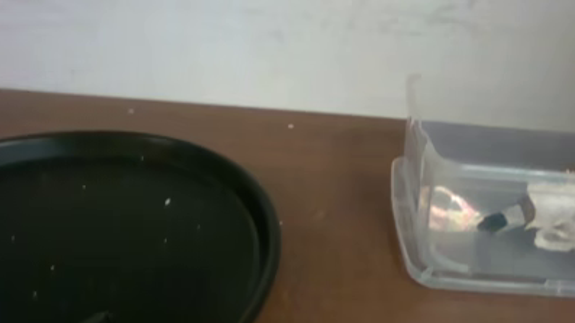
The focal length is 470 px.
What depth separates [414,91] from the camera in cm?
42.2

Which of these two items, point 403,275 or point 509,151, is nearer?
point 403,275

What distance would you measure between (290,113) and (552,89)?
341 millimetres

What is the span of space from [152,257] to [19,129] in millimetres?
299

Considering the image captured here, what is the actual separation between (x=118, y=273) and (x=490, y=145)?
16.75 inches

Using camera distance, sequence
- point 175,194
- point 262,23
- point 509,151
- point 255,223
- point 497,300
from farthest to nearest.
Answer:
point 262,23
point 509,151
point 175,194
point 255,223
point 497,300

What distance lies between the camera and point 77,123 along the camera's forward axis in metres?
0.582

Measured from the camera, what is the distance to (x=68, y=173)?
472 mm

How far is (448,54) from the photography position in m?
0.566

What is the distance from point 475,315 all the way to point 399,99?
34.6 centimetres

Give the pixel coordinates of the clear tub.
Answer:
(468, 241)

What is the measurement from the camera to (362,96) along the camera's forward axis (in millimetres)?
611

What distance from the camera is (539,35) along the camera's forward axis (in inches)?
21.10

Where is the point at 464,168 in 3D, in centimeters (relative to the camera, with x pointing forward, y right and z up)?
(28.8, 11.3, -0.5)

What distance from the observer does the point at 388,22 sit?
56.0 centimetres

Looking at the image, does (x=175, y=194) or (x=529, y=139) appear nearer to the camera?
(x=175, y=194)

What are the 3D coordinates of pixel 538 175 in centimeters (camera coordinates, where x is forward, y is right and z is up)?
(28.5, 16.2, -0.9)

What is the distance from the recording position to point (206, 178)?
1.529ft
